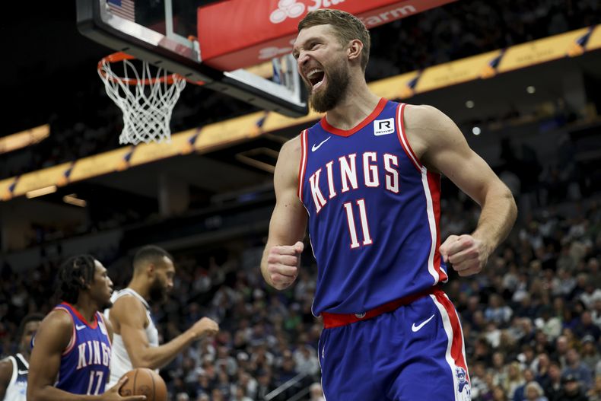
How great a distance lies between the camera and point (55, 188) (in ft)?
176

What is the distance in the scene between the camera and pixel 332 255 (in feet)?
20.1

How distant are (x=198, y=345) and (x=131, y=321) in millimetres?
21816

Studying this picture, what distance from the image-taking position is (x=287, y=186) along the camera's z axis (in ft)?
21.9

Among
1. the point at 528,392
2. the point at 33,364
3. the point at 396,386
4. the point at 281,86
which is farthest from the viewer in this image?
the point at 528,392

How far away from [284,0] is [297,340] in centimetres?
1956

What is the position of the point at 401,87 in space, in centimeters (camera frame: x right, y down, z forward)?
(228, -255, 3803)

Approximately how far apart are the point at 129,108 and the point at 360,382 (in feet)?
28.0

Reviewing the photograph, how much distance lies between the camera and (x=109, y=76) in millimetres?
14187

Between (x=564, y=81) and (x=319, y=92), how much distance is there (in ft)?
113

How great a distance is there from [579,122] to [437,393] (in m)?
33.1

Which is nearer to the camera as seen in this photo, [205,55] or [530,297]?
[205,55]

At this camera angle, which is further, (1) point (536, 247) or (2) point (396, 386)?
(1) point (536, 247)

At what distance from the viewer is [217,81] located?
1333 centimetres

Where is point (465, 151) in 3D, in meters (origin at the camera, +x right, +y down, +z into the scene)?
(0.61, -0.18, 6.20)

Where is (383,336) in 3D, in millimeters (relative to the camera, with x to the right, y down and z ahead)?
(290, 474, 5840)

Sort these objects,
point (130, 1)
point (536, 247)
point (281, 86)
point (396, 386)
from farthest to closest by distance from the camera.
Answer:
point (536, 247), point (281, 86), point (130, 1), point (396, 386)

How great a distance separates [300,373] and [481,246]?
23.1 meters

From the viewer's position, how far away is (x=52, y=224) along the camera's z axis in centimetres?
6003

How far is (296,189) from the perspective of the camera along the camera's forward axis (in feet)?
21.8

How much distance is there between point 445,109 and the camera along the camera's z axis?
43094mm

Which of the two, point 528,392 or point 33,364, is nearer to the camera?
point 33,364

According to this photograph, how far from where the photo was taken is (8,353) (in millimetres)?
38531
